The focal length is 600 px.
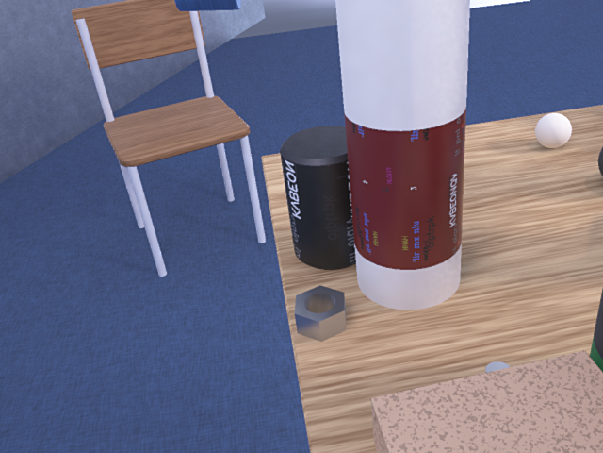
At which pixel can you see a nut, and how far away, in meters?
[320, 322], 0.450 meters

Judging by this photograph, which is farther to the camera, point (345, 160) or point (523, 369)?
point (345, 160)

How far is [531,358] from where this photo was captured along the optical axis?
1.376 feet

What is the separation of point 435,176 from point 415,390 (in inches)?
5.87

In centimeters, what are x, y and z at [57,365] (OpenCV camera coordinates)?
(-72.4, 41.4, 183.4)

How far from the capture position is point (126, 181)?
7.732 feet

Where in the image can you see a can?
(319, 196)

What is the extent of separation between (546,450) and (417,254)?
6.90 inches

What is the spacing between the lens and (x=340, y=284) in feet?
1.697

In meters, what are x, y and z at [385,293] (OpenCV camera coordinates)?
(0.068, 0.054, 0.478)

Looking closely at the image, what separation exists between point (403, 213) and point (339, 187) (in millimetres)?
75

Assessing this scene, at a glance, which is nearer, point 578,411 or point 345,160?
point 578,411

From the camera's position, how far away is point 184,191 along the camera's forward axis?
2706 mm

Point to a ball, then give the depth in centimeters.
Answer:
(553, 130), 66.4 centimeters

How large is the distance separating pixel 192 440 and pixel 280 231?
1.107 metres

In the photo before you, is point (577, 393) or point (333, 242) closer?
point (577, 393)

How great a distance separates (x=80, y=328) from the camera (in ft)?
6.458

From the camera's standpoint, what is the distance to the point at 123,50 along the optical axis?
214.7 centimetres

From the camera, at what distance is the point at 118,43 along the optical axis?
2.130 m

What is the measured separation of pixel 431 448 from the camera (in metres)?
0.319
